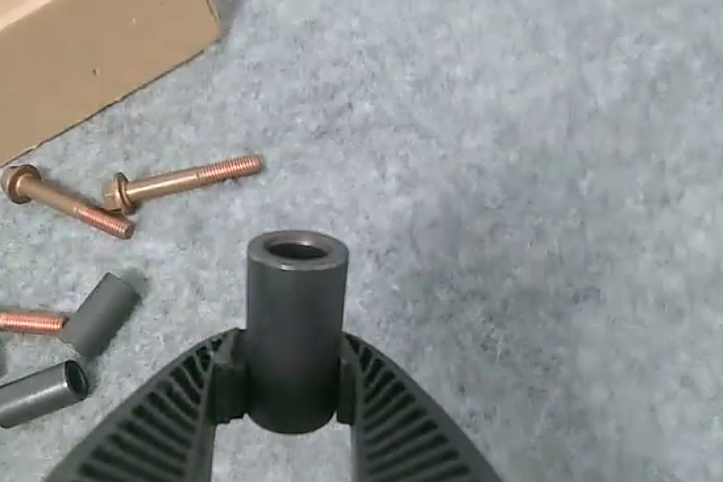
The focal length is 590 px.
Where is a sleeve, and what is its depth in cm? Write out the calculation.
Location: (295, 318)
Edge pixels: (288, 434), (299, 231)
Apparent size = √((299 − 288)² + (434 − 231)²) = 203 px
True size ≈ 4.3 cm
Depth = focal length × true size / apparent size = 590 × 4.3 / 203 = 12.5 cm
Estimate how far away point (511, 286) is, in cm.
24.1
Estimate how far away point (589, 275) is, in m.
0.237
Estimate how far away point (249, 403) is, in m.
0.125
